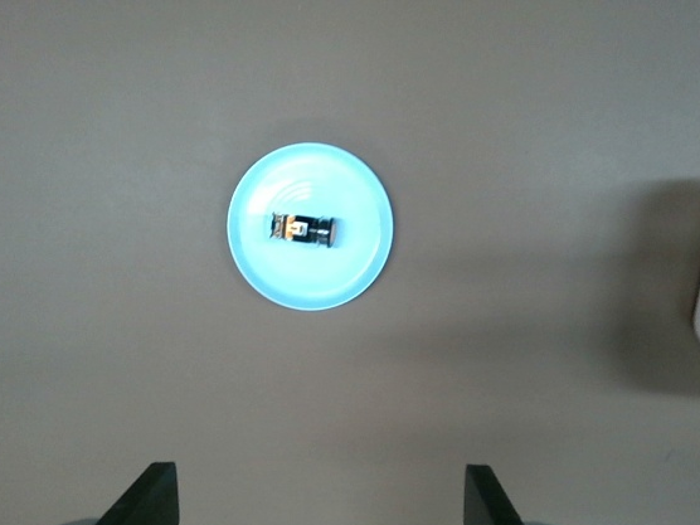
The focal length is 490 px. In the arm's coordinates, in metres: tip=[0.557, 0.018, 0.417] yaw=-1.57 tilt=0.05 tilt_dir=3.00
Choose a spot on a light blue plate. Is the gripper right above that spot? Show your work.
Light blue plate: at (306, 179)
Going straight down, the gripper lands at: (345, 309)
Error right in the picture ≈ -0.042 m
Error up in the picture ≈ 0.151 m
Picture right, in the arm's axes = (cos(yaw), sin(yaw)) = (cos(-1.57), sin(-1.57)) = (0.001, -1.000)
Picture up, in the arm's axes = (-sin(yaw), cos(yaw)) = (1.000, 0.001)
Move = error right × picture right + error up × picture up = -0.042 × (0.001, -1.000) + 0.151 × (1.000, 0.001) = (0.151, 0.042) m
Goal = tip + move = (0.557, 0.018) + (0.151, 0.042) = (0.708, 0.060) m
Distance to move = √(0.151² + 0.042²) = 0.157 m
Lined up (within 0.02 m)? 0.157 ≥ 0.02, so no
